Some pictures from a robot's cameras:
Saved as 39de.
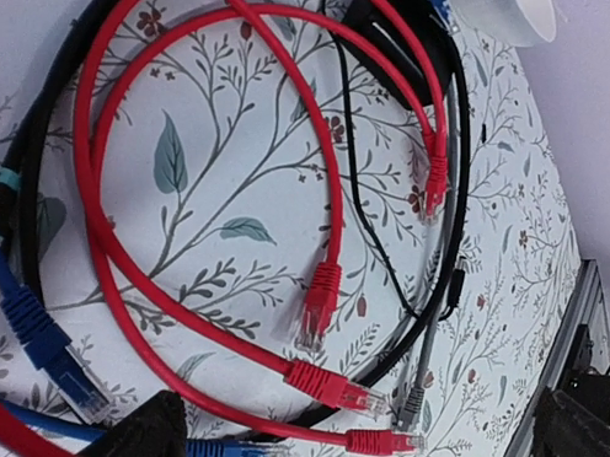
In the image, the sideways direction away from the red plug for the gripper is right.
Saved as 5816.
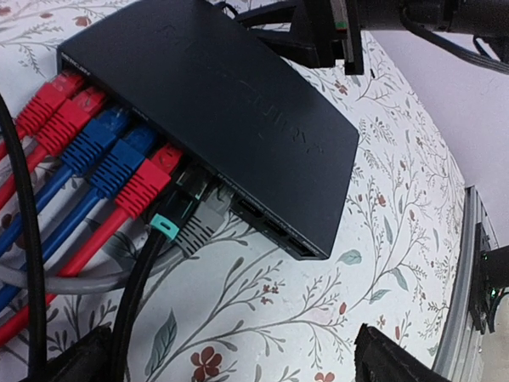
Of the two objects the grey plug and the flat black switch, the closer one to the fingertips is the grey plug.
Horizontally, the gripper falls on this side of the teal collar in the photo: right
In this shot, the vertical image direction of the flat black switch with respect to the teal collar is up.
